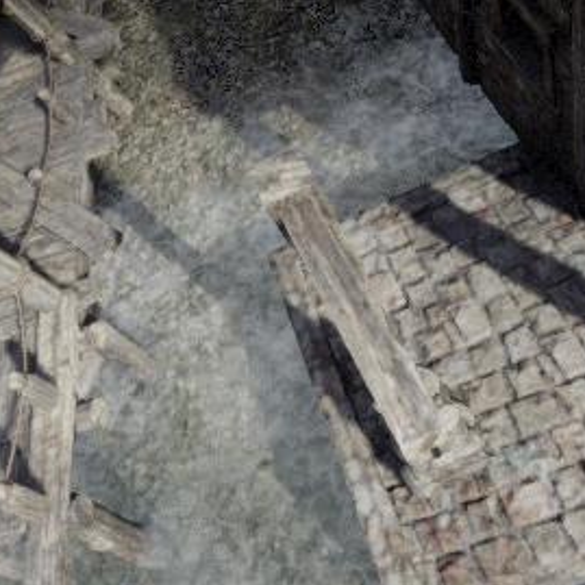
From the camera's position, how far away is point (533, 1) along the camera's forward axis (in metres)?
6.52

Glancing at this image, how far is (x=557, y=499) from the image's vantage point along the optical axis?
723cm

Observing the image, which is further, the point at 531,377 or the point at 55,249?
the point at 55,249

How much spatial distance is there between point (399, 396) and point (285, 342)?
23.2 feet

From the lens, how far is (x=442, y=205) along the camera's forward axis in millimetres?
8731

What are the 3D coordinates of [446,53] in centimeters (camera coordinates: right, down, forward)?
(239, -374, 1073)

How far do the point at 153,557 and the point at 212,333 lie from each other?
2920 millimetres

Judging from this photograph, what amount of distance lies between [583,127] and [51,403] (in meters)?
6.26

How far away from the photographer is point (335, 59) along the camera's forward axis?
1129cm

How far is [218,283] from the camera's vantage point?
1076 cm

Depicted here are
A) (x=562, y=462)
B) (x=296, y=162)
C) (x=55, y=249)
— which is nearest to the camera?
(x=296, y=162)

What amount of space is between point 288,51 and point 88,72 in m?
3.47

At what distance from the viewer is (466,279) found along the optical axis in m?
8.29

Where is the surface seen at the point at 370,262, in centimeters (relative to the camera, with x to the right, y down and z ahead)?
(90, -43, 872)

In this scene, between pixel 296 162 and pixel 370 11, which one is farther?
pixel 370 11

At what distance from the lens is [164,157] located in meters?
11.8

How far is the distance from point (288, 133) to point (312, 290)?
3395mm

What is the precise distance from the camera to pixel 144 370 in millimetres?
10397

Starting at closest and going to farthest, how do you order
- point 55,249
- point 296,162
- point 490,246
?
1. point 296,162
2. point 490,246
3. point 55,249

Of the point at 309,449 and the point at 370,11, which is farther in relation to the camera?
the point at 370,11

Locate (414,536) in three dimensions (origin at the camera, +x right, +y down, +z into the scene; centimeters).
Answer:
(106, 216, 744)

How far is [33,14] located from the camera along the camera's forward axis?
9852 mm

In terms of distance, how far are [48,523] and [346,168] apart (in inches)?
244
